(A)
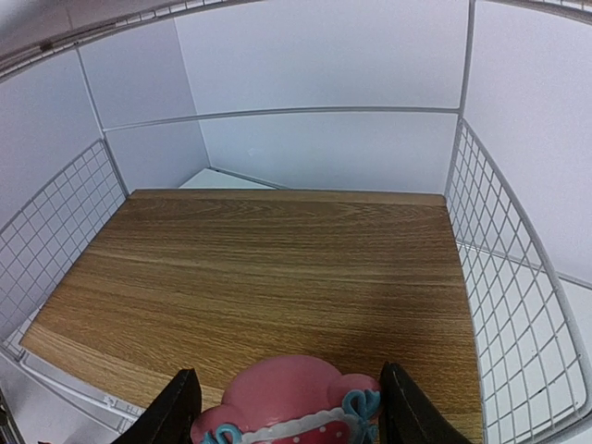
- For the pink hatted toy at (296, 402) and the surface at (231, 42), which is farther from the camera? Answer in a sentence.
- The surface at (231, 42) is further away.
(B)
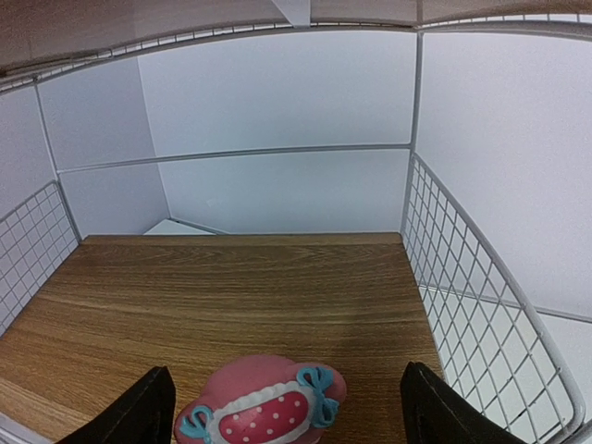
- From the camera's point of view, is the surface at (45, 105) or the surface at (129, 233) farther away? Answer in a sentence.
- The surface at (129, 233) is deeper.
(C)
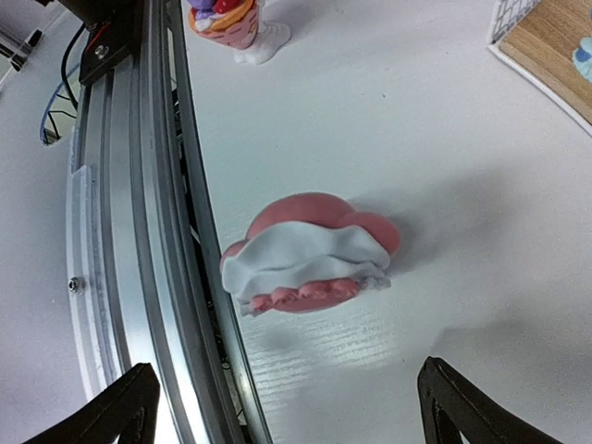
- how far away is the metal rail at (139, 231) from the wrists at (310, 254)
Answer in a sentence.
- My estimate is 12.5 cm.
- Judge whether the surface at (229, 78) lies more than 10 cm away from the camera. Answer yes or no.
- yes
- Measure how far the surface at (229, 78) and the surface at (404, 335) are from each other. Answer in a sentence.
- It comes to 17.4 cm.
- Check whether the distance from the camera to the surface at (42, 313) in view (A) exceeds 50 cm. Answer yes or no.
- no
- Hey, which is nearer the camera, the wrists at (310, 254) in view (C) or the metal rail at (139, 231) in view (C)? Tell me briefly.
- Closer: the wrists
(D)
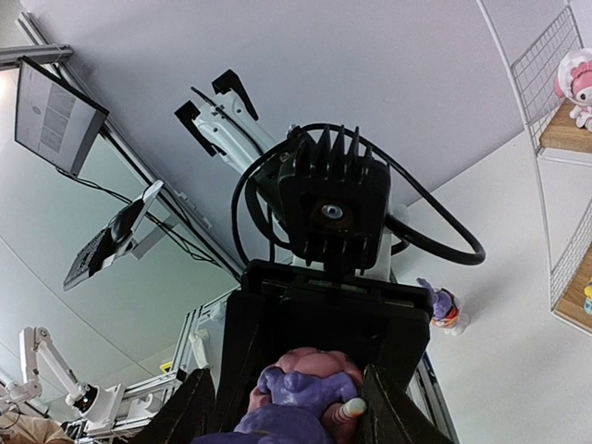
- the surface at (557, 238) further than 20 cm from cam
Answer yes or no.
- yes
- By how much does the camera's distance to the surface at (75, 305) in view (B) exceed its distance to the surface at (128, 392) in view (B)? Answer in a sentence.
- The surface at (75, 305) in view (B) sits 11.6 cm further back.
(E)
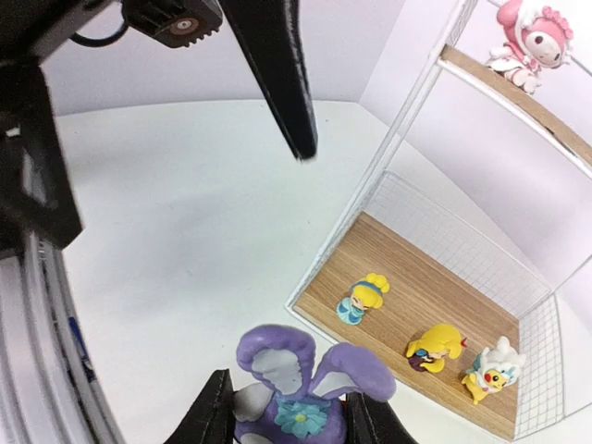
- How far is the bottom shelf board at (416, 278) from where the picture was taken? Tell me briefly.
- 35.7 cm from the camera.
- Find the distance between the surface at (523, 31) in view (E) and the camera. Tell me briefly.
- Somewhere near 12.0 cm.
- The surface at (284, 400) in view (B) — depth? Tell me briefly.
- Maybe 7.8 cm.
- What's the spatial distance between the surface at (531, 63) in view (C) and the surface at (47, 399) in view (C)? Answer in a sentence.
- I'd say 37.7 cm.
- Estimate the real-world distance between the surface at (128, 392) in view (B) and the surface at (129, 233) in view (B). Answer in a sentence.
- I'd say 75.4 cm.
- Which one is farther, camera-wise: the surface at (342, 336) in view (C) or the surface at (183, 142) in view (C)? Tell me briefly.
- Looks like the surface at (183, 142) in view (C).
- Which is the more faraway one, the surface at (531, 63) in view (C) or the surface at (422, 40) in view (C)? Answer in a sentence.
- The surface at (422, 40) in view (C) is the more distant one.
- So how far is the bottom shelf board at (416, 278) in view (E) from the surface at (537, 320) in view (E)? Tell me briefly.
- Roughly 19.5 cm in a straight line.
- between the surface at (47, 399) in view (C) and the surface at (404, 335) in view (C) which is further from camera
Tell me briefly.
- Farther: the surface at (47, 399) in view (C)
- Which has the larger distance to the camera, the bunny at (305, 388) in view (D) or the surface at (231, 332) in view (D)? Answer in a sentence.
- I'd go with the surface at (231, 332) in view (D).
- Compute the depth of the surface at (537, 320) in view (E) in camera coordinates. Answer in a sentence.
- Its depth is about 32.4 cm.
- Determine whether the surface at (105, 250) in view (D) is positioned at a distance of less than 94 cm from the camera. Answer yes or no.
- yes
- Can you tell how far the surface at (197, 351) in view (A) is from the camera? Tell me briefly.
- Somewhere near 15.6 cm.
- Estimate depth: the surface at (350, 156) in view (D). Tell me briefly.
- Close to 9.5 cm.
